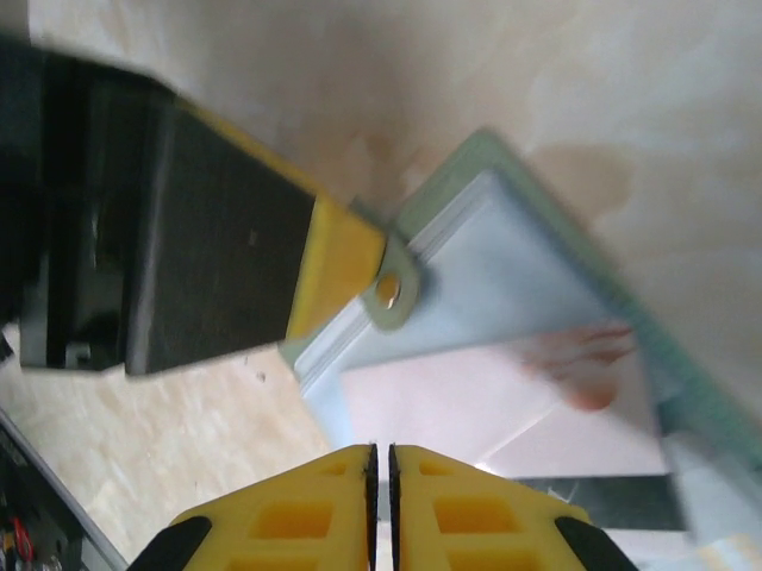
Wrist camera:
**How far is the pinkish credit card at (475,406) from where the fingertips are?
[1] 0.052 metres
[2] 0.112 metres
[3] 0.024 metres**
[1]

